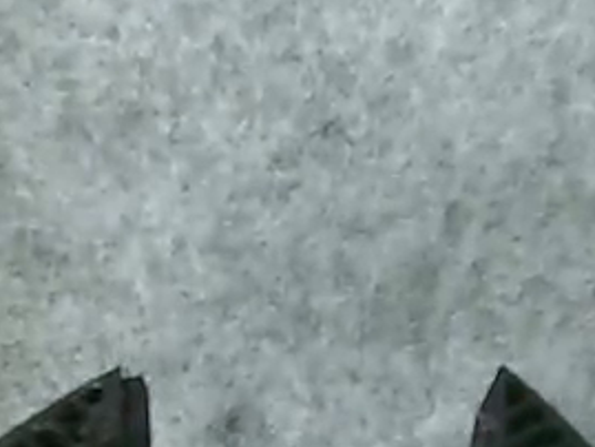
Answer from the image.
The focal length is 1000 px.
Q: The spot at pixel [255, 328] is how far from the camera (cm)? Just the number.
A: 13.8
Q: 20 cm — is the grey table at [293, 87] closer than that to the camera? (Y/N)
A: Y
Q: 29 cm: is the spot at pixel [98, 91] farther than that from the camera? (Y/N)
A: N
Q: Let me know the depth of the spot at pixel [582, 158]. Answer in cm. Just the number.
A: 13.5
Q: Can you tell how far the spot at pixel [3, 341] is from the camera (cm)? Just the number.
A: 13.7
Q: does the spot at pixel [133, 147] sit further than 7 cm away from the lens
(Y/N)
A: Y
